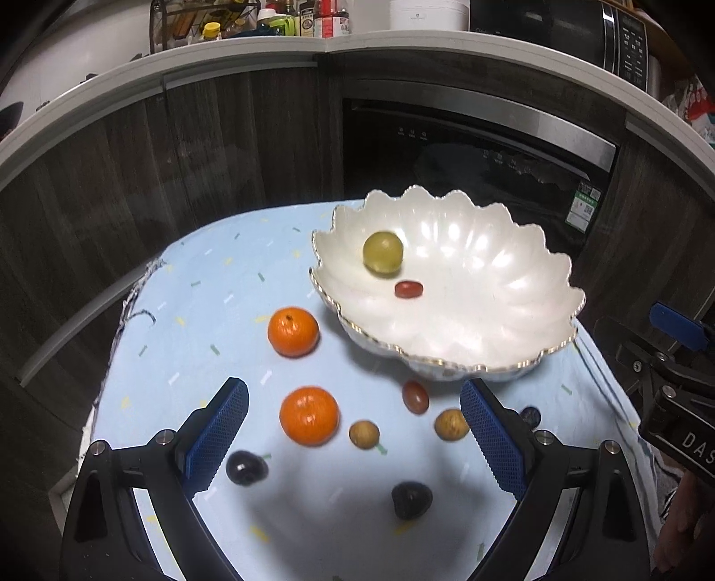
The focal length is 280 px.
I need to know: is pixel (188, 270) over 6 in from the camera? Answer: Yes
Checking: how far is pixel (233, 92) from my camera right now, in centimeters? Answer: Pixel (233, 92) appears at a camera distance of 37.9 cm.
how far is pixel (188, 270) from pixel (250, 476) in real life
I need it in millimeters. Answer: Taking depth into account, pixel (250, 476) and pixel (188, 270) are 291 mm apart.
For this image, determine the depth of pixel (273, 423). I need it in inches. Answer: Pixel (273, 423) sits 7.9 in from the camera.
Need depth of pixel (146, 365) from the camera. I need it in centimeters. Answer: From the viewpoint of this photo, pixel (146, 365) is 22.5 cm away.
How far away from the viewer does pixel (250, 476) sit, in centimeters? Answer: From the lens, pixel (250, 476) is about 15.7 cm away.
